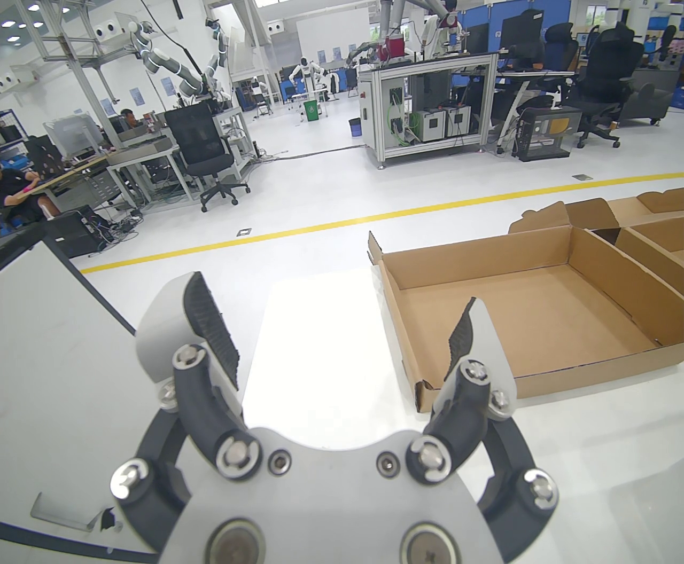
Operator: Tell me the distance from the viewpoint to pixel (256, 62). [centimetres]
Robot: Roughly 586.1 centimetres from the viewpoint.
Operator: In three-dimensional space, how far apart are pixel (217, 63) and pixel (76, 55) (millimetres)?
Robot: About 1759 millimetres, straight-line.
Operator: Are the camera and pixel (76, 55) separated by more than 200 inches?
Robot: No.
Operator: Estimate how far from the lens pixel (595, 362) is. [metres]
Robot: 0.228 metres, roughly.
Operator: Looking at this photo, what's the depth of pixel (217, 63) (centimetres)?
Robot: It's 361.3 centimetres away.
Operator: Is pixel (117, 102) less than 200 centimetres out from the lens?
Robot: No.
